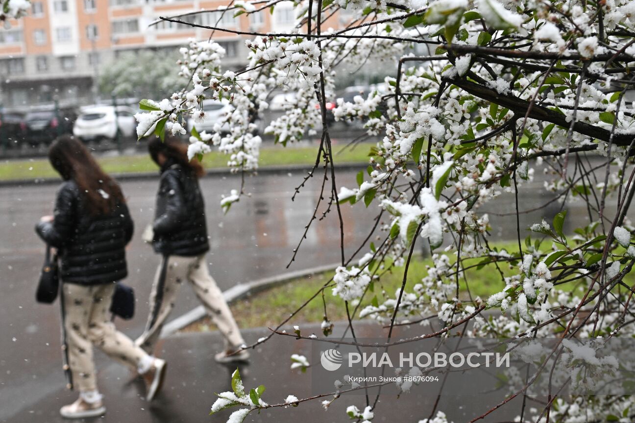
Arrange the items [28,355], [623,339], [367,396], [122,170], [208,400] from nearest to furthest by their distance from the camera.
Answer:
[367,396], [623,339], [208,400], [28,355], [122,170]

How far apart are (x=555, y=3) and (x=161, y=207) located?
3.79 metres

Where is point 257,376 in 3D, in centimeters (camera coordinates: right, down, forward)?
(-43, 119, 477)

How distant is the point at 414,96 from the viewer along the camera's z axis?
8.15 ft

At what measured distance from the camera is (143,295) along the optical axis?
7174mm

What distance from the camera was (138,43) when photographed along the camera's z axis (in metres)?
32.9

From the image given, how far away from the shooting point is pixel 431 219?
129 centimetres

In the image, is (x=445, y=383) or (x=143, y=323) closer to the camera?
(x=445, y=383)

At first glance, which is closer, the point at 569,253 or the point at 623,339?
the point at 569,253

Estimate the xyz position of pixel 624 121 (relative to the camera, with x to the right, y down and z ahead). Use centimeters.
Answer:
(91, -27, 197)

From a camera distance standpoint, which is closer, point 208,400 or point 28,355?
point 208,400

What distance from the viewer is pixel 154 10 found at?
26944 millimetres

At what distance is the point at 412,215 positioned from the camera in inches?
51.4

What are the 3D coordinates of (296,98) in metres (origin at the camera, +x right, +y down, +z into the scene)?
(-0.10, -0.51, 2.98)

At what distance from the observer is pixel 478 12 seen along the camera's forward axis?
1.48 meters

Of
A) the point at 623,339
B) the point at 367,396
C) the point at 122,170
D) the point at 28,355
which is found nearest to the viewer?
the point at 367,396

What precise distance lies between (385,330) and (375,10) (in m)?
3.55

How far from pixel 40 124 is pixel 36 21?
1924cm

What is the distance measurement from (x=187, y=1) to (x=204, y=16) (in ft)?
7.74

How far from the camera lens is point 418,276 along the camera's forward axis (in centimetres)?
528

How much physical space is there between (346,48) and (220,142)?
0.99 m

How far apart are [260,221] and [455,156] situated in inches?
354

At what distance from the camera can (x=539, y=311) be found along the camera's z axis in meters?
1.78
